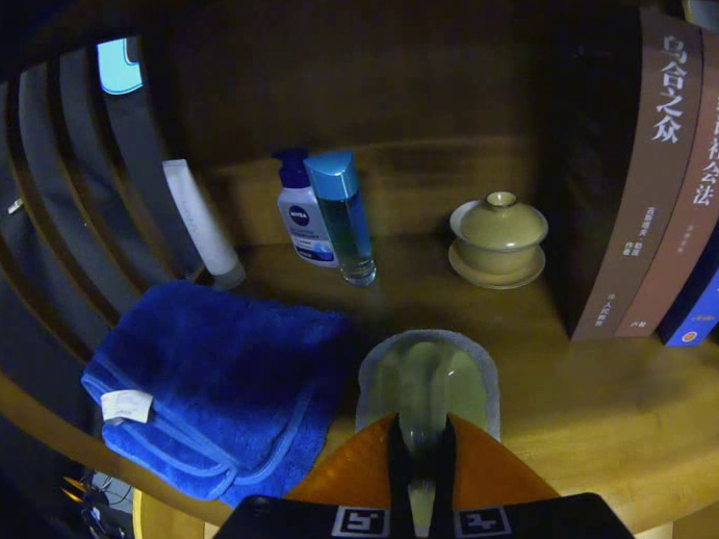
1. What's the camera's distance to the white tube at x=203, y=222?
approx. 305 millimetres
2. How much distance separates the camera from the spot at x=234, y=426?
approx. 161 millimetres
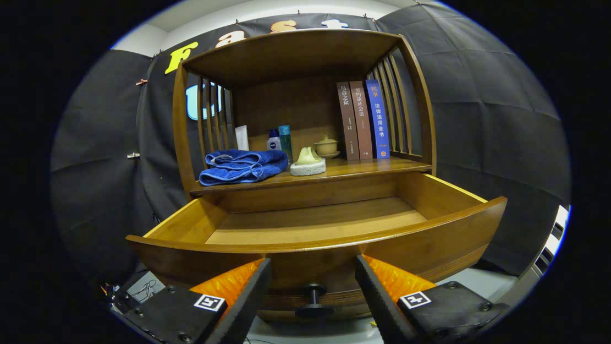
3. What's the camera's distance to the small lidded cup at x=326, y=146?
approx. 564 millimetres
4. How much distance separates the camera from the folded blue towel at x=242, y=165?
approx. 382 millimetres
